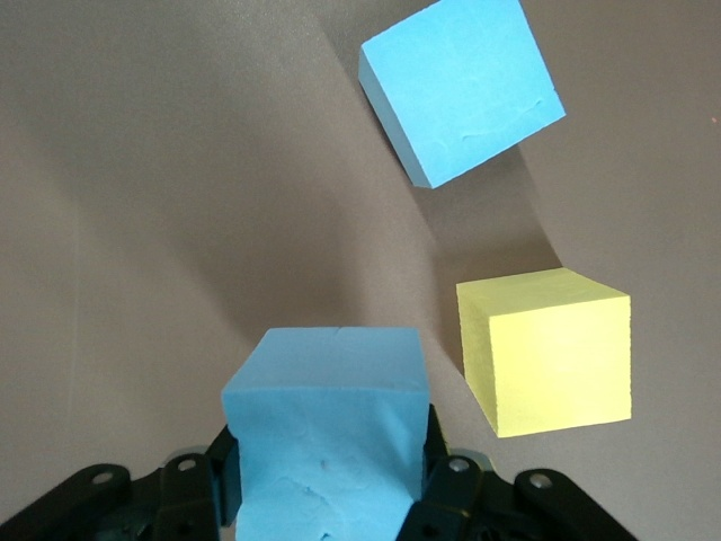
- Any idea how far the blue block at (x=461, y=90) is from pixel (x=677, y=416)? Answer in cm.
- Straight line: 24.4 cm.
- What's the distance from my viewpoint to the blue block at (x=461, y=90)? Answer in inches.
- Looks like 6.6 in.
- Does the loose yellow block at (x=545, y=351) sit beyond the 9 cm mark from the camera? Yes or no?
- Yes.
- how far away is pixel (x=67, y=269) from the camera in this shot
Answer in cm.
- 23.7 cm.
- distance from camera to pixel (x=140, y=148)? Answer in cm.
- Around 22.4 cm.
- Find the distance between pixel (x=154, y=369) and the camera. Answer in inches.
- Its depth is about 9.9 in.
